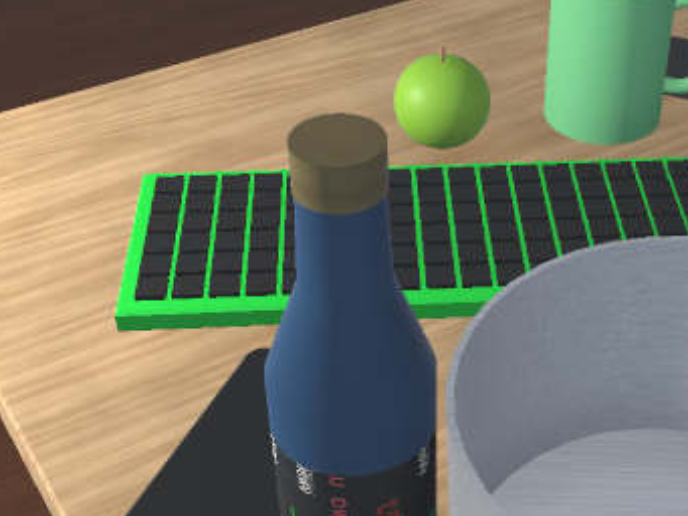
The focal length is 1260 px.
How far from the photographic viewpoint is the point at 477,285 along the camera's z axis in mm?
664

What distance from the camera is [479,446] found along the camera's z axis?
530 millimetres

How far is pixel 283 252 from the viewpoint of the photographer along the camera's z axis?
69.1 centimetres

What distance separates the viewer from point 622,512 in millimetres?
549

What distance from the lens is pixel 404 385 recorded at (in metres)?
0.416

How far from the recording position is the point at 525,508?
1.820 ft

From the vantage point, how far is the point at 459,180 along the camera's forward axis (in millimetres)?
740
